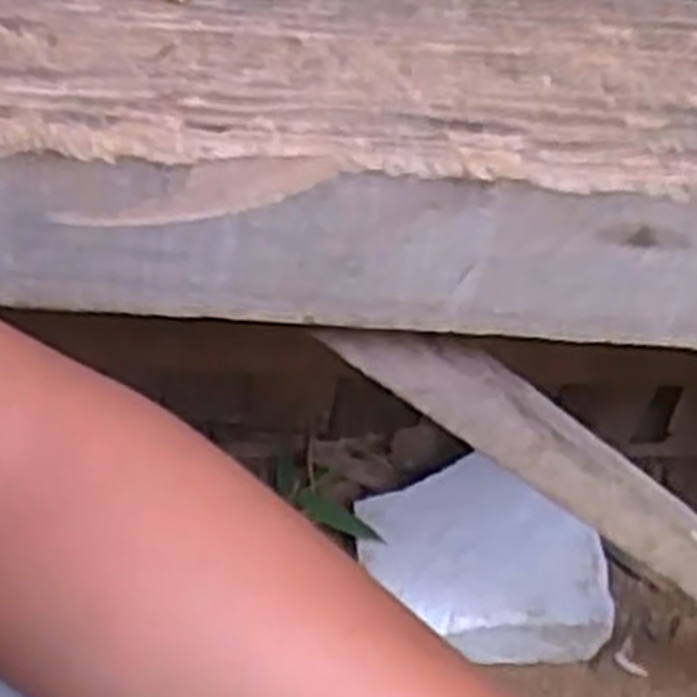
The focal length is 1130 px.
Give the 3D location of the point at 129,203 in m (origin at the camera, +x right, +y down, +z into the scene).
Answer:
(-0.076, -0.050, 0.390)

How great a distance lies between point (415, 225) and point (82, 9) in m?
0.144

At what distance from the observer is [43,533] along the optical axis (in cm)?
30.6

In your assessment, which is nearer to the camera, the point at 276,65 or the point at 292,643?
the point at 292,643

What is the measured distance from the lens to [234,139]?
382mm

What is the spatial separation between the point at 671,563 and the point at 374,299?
280mm

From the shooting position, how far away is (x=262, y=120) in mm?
388

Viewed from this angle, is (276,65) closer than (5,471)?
No

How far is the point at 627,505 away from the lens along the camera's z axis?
58.0 centimetres

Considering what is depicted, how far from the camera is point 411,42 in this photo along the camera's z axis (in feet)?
1.390

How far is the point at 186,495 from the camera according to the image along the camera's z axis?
315mm

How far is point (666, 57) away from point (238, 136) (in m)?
0.162

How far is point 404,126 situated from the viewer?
39.6 centimetres

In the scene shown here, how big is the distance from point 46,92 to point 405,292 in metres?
0.147

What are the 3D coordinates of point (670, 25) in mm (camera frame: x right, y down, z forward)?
(117, -118, 457)

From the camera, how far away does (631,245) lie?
0.421 meters

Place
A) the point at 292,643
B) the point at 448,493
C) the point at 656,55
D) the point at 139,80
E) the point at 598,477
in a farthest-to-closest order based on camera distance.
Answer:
the point at 448,493
the point at 598,477
the point at 656,55
the point at 139,80
the point at 292,643

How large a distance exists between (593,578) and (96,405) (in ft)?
2.311

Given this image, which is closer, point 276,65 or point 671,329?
point 276,65

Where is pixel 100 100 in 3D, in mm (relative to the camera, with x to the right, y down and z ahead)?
(-84, -84, 385)

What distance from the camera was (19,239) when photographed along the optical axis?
0.397 m

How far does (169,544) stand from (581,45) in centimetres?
24.8

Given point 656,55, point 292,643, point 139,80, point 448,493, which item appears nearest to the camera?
point 292,643
